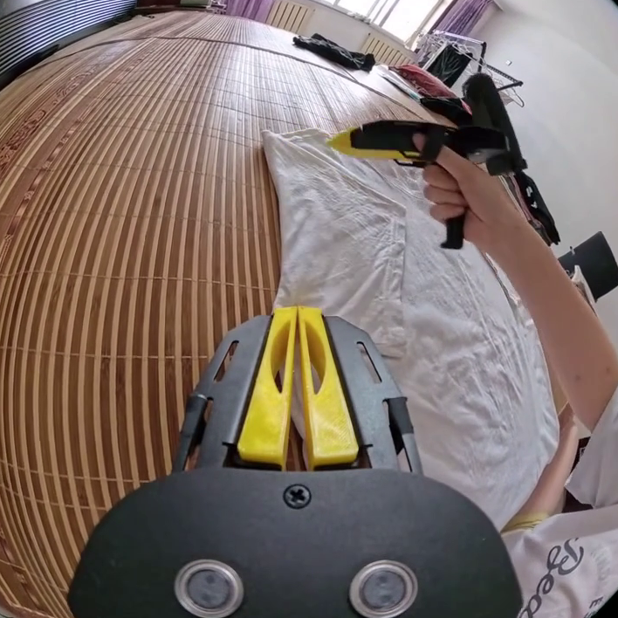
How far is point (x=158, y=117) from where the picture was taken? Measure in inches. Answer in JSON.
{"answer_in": 10.4}

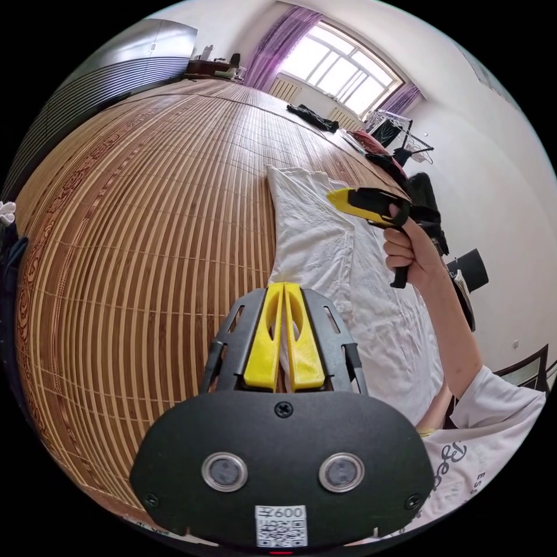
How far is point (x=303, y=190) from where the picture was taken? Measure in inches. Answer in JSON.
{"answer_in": 14.6}

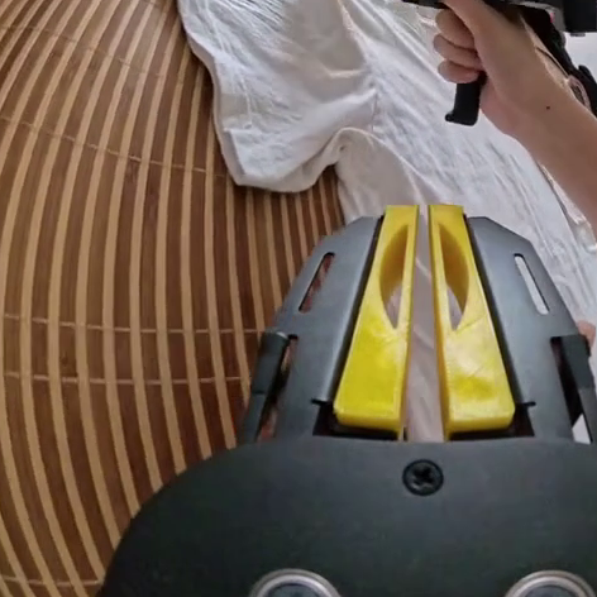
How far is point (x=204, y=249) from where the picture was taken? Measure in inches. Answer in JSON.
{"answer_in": 8.5}

